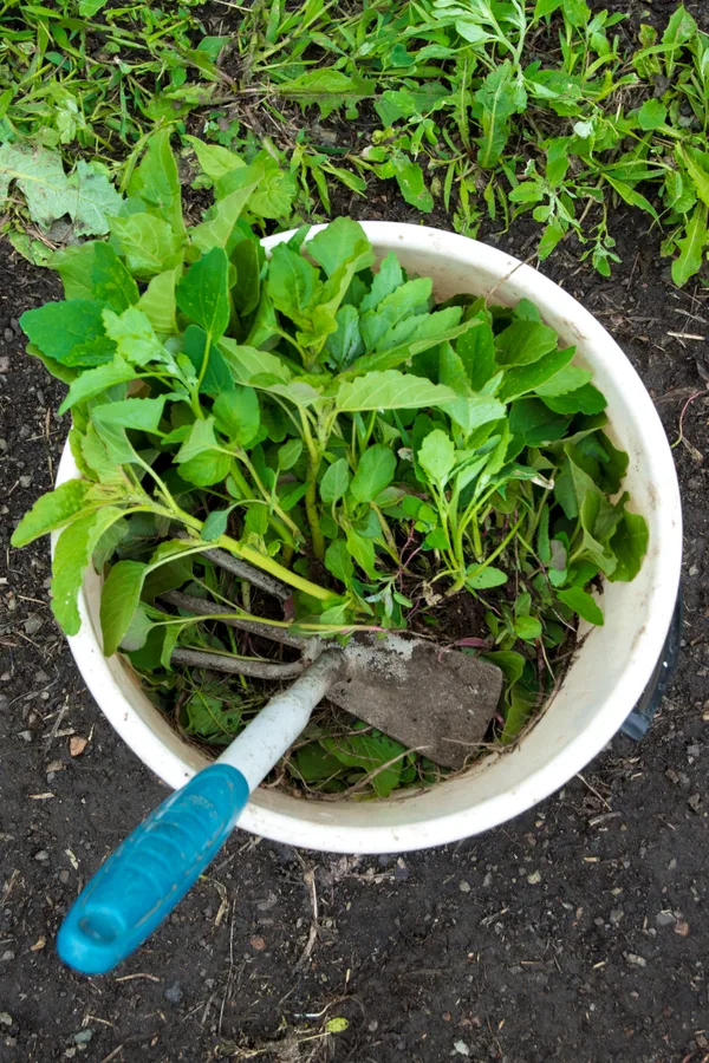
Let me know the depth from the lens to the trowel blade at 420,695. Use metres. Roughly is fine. Approximately 0.68 metres.
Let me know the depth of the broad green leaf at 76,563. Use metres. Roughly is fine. Approximately 0.54 metres.
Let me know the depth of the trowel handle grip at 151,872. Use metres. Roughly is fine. Approximately 0.46 metres.
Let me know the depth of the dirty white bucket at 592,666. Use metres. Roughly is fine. Approximately 0.64 metres.
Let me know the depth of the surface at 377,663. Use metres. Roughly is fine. Approximately 0.68 metres.
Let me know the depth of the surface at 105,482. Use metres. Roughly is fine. Approximately 0.56 metres.
